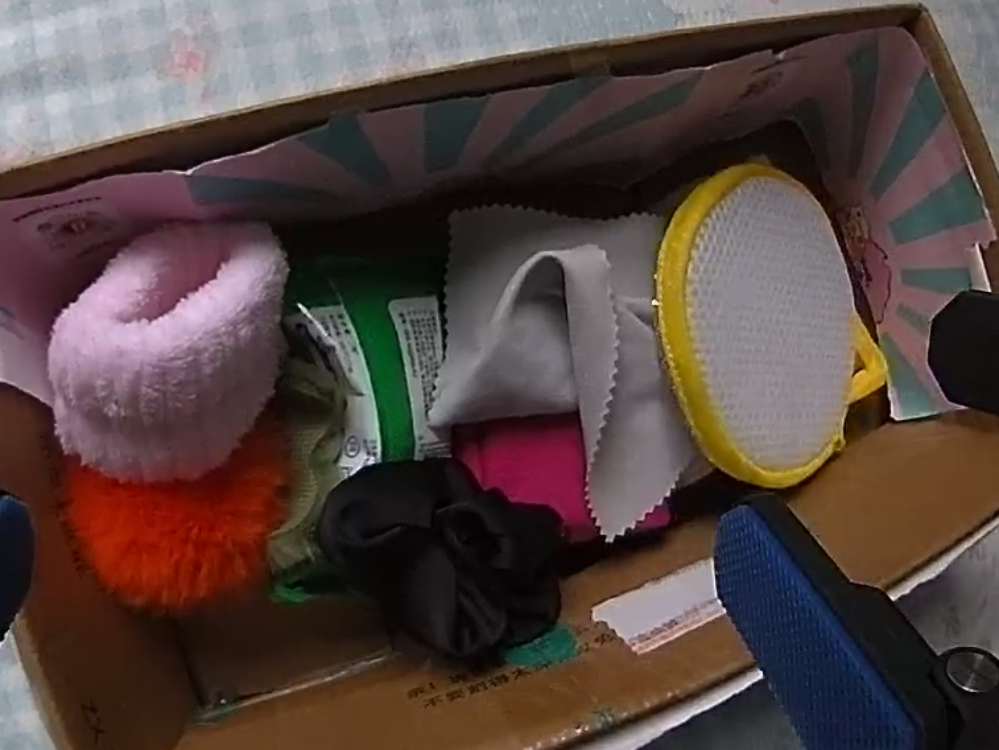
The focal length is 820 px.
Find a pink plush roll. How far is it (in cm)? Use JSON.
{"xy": [168, 354], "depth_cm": 18.5}
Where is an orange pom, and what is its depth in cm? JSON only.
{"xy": [161, 544], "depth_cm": 20.3}
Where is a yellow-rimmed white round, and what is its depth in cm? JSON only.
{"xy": [770, 354], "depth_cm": 24.7}
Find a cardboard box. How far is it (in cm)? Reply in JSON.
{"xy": [168, 748], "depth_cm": 20.4}
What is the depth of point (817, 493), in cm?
24.6
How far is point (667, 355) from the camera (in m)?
0.231
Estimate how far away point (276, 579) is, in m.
0.222
